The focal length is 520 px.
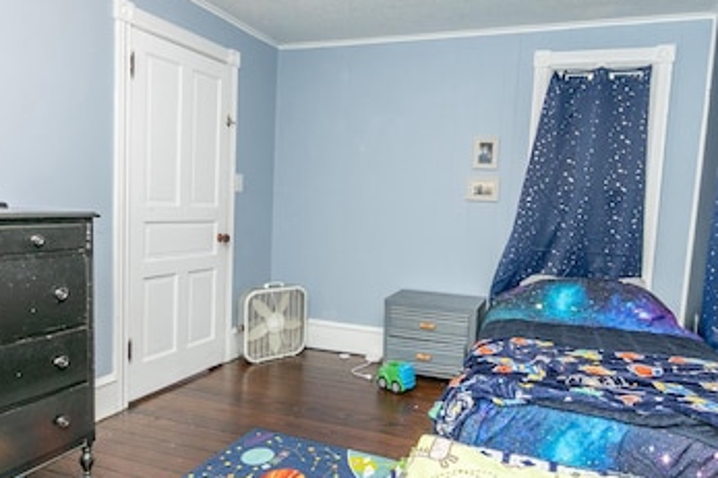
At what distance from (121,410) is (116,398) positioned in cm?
8

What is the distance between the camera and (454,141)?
367cm

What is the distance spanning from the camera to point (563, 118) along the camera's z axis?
3280mm

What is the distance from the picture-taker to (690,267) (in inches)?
122

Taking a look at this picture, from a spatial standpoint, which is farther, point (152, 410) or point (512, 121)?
point (512, 121)

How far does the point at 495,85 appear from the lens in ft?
11.6

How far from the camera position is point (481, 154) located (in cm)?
359

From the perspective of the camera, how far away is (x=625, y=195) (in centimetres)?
316

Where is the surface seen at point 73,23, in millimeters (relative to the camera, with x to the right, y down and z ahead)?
(-1336, -1016, 2540)

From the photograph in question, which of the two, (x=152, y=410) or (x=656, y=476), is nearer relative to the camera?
(x=656, y=476)

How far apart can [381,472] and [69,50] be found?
7.92 ft

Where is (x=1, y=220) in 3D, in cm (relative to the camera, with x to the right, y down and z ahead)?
(-117, -6, 178)

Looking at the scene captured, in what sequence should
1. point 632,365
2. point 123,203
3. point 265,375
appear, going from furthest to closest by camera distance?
point 265,375 → point 123,203 → point 632,365

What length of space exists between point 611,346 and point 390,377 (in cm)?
137

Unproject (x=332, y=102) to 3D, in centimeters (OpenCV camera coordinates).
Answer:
(-19, -104, 399)

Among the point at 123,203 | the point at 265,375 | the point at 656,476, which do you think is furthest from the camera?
the point at 265,375

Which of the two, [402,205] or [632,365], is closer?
[632,365]

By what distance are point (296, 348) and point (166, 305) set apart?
45.0 inches

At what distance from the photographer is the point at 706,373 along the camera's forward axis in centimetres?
189

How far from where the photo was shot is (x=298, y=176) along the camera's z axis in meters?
4.14

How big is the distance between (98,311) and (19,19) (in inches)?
54.4

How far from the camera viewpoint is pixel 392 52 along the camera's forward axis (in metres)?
3.80

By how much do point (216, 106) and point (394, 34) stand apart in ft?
4.44
